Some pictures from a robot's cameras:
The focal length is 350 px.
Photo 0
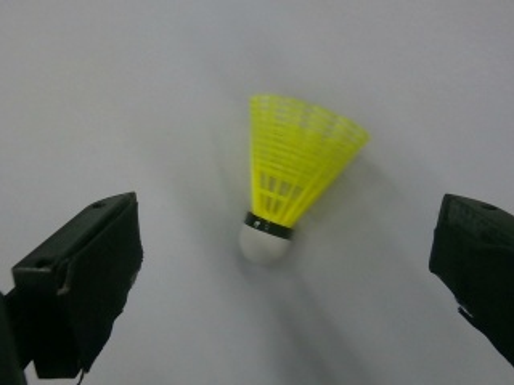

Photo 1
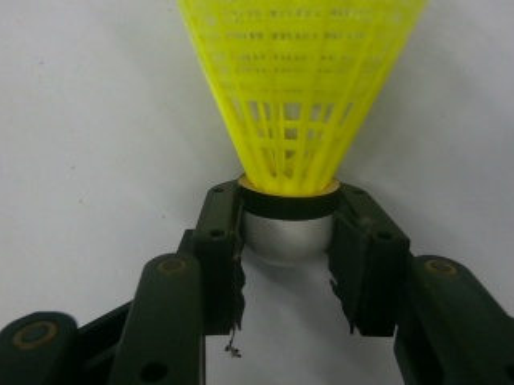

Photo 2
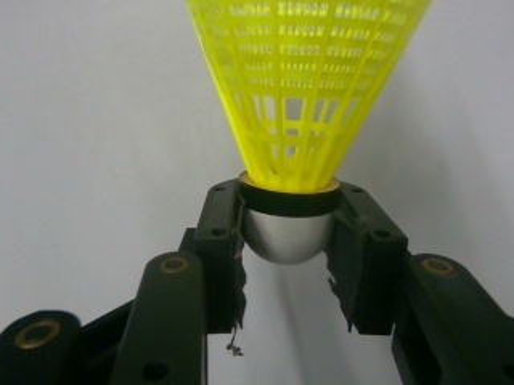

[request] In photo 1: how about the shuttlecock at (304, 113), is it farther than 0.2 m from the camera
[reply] no
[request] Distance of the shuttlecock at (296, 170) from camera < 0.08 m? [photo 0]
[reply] no
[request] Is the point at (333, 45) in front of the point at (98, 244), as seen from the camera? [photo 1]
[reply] yes
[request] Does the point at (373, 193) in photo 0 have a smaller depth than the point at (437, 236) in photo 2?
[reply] no
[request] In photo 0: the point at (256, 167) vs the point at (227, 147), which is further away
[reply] the point at (227, 147)
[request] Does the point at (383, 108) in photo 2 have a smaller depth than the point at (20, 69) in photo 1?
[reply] no
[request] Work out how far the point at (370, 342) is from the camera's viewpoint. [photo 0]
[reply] 0.188 m
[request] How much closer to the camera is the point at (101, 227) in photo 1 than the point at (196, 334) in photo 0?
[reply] 0.074 m
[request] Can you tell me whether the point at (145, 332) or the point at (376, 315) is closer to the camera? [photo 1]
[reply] the point at (145, 332)
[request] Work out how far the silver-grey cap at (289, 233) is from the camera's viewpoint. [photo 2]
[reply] 0.077 m
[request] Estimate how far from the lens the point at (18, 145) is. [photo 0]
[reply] 0.201 m
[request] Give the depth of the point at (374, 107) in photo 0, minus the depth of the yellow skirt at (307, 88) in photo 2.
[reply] 0.158 m
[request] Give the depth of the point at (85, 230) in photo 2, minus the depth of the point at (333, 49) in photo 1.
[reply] 0.091 m
